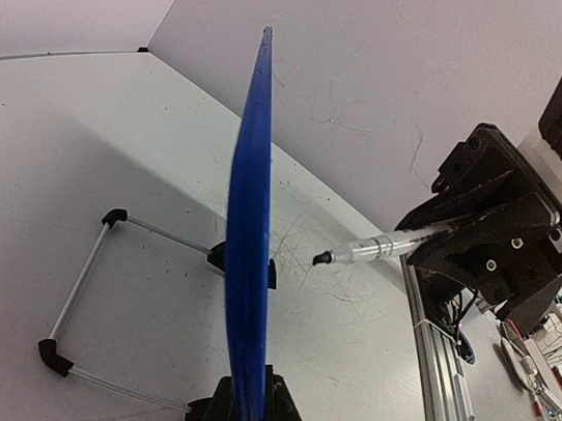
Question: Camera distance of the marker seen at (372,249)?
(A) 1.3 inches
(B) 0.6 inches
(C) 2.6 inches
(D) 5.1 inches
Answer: (D)

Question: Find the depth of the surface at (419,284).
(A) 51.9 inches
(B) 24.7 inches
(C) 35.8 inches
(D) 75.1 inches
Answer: (B)

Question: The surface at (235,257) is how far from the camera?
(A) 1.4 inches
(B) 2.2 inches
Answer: (B)

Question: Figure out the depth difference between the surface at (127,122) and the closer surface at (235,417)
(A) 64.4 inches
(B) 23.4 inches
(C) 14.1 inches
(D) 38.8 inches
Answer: (C)

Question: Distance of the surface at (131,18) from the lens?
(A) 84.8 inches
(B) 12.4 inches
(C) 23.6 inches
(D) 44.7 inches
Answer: (C)

